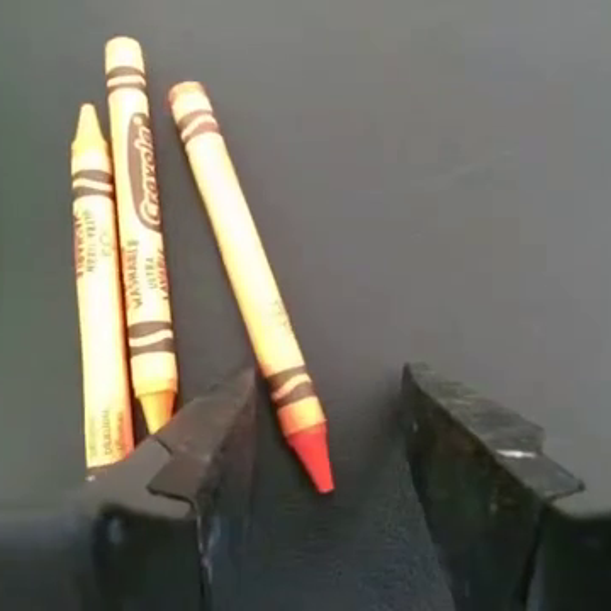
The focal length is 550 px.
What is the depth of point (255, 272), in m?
0.114
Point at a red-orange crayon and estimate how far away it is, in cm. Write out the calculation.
Location: (246, 282)
Endpoints: (181, 84), (328, 493)
Apparent span = sqrt((328 - 181)^2 + (493 - 84)^2) = 435 px
True span: about 9.6 cm
Depth = focal length * true span / apparent span = 550 * 9.6 / 435 = 12.1 cm
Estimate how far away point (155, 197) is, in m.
0.120
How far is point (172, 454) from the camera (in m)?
0.070
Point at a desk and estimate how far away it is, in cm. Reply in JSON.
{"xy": [581, 202], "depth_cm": 12.7}
